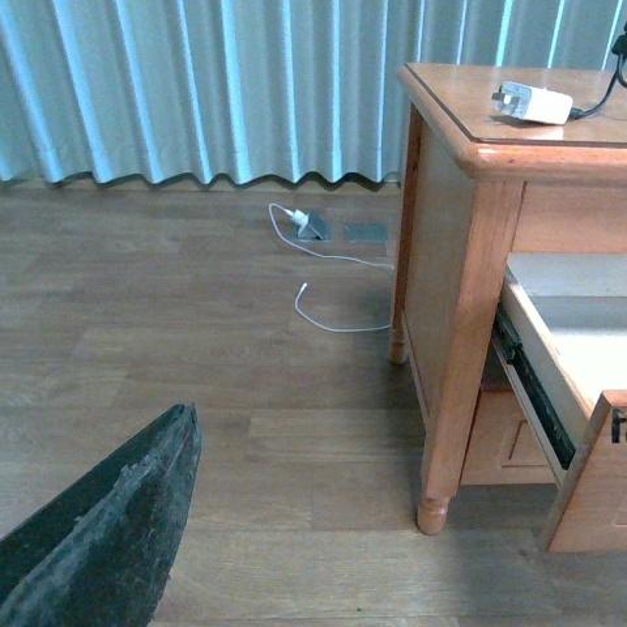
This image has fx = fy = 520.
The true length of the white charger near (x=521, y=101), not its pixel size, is 64 mm.
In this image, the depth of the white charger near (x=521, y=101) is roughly 394 mm.
